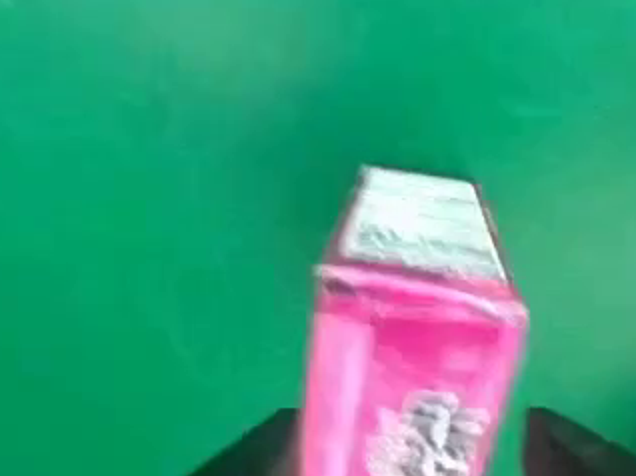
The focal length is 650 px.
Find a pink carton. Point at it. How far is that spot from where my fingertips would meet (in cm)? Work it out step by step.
Where the fingertips would meet: pixel (427, 445), depth ≈ 10.9 cm
Pink carton: pixel (421, 309), depth ≈ 12.7 cm
Ahead = object depth - fingertip depth = 12.7 - 10.9 = 1.8 cm
Right of the fingertips ≈ 0.0 cm
Down from the fingertips ≈ -2.3 cm
Straight-line distance = √(ahead² + right² + down²) = √(1.8² + 0.0² + (-2.3)²) = 2.9 cm
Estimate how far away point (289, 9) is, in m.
0.220
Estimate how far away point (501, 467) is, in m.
0.278
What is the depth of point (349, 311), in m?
0.128
